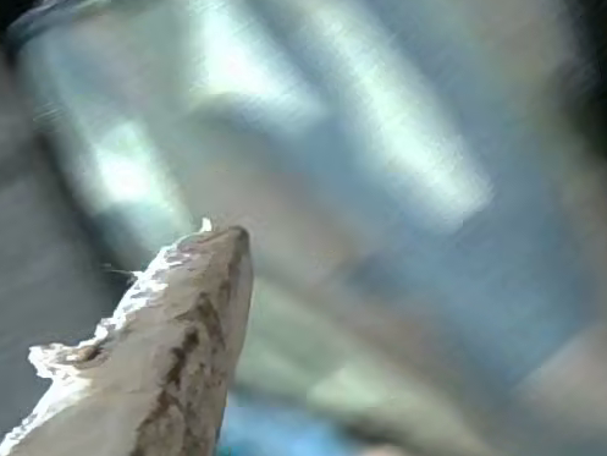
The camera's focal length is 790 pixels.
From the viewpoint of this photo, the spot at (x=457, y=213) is 20 centimetres away.
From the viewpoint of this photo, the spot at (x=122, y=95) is 31 centimetres away.
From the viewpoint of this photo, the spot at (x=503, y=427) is 22 centimetres away.
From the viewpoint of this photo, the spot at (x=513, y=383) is 21 centimetres away.
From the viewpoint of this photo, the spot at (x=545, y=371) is 20 centimetres away.
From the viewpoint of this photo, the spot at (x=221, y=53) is 25 centimetres away.
